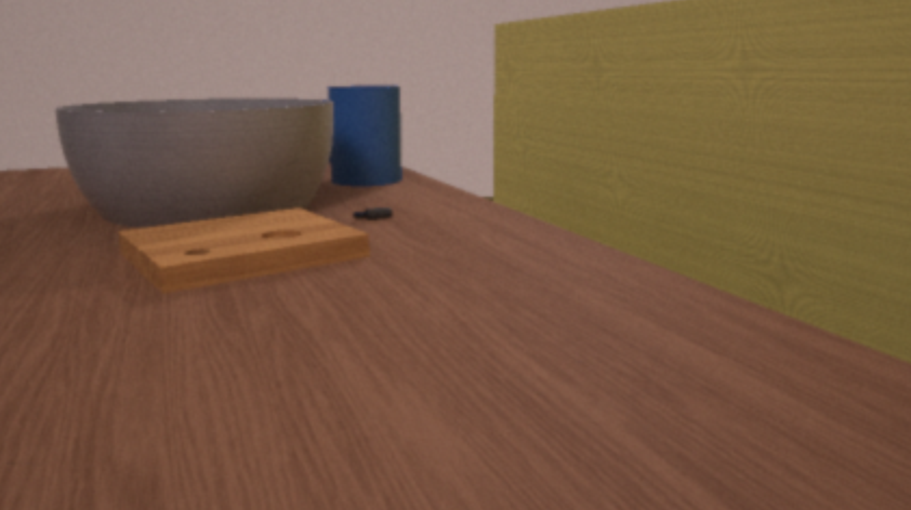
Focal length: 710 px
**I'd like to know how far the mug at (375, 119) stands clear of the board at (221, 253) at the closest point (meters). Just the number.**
0.220

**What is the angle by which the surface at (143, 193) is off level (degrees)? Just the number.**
69

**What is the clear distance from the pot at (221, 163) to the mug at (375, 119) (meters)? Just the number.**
0.045

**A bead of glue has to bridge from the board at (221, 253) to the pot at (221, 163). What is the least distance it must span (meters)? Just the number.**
0.032

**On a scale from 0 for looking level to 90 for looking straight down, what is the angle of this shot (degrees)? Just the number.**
15

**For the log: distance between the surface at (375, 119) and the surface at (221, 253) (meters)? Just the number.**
0.388

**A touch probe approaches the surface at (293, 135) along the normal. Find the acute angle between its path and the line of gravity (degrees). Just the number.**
86

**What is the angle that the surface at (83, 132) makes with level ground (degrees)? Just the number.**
87

